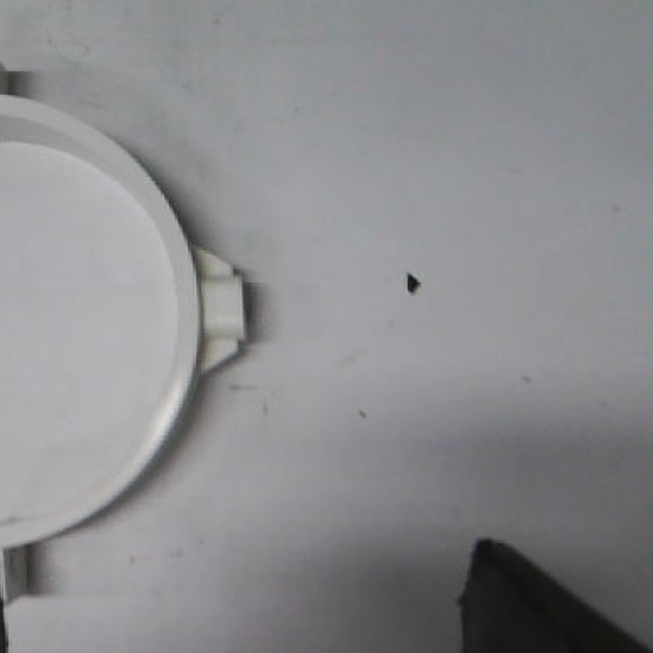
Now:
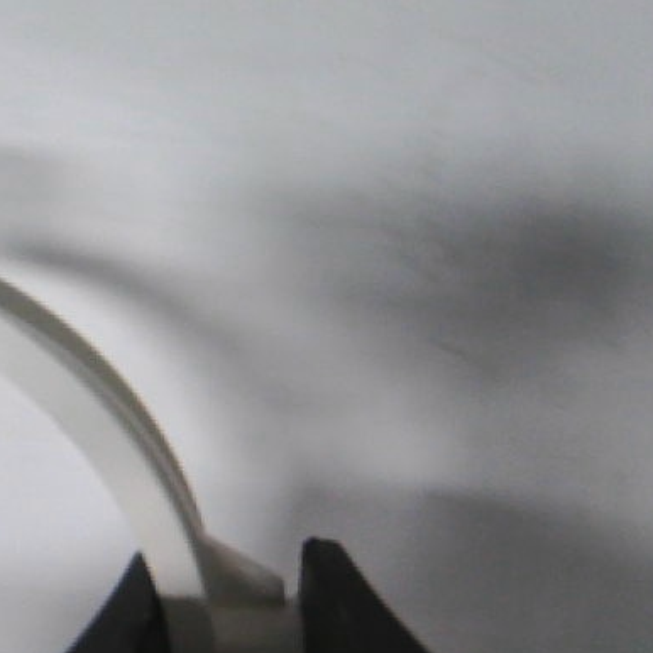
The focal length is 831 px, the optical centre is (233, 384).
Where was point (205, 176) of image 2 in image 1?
out of view
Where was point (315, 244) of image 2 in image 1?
[7, 64]
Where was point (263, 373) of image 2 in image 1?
out of view
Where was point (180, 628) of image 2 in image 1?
on the gripper
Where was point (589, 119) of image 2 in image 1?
out of view
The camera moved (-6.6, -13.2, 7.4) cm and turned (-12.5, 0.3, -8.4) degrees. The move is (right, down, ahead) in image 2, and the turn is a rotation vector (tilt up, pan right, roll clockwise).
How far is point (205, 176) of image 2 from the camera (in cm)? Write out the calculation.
In image 1: out of view, so can't triangulate
Depth ≈ 15.1 cm
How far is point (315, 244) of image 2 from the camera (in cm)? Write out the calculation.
In image 1: (7, 64)
Lens distortion: small
With the camera's turn undone = (7, 64) rotated by (12.5, -0.3, 8.4) degrees = (44, -203)
Shift in y = -203 - 244 = -447 px
Pixels from centre = -203 - 384 = -587 px
Depth = (focal length × move down - pixels from centre × move ahead) / shift = (831 × (-13.2) - (-587) × 7.4) / (-447) = (-10969.2 - (-4343.8)) / (-447) = -6625.4 / (-447) = 14.8 cm
